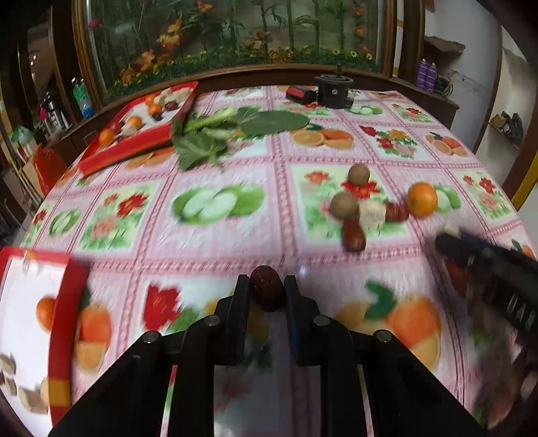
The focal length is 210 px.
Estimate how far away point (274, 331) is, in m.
0.113
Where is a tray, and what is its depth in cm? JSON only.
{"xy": [152, 134], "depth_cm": 23.3}
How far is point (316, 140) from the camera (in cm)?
24.4
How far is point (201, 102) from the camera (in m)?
0.376
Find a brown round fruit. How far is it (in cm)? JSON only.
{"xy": [359, 173], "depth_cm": 17.5}
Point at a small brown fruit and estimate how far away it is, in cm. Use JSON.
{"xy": [344, 205], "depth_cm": 14.6}
